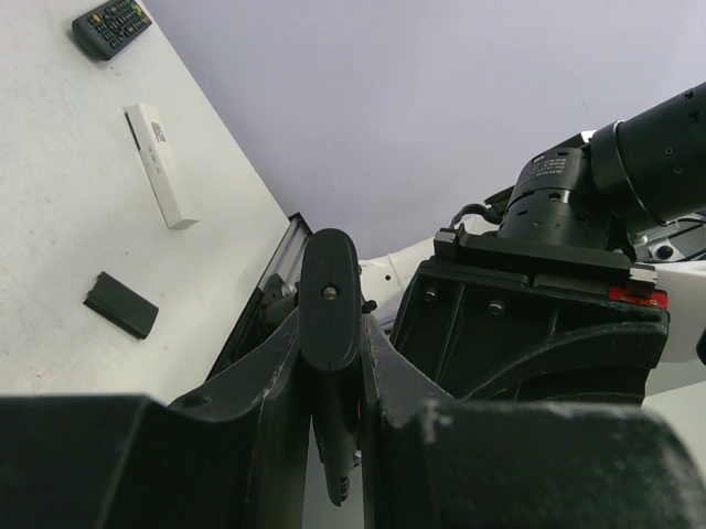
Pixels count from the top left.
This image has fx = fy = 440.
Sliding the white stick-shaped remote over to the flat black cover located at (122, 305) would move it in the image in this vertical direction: down.
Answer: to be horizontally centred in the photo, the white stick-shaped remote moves right.
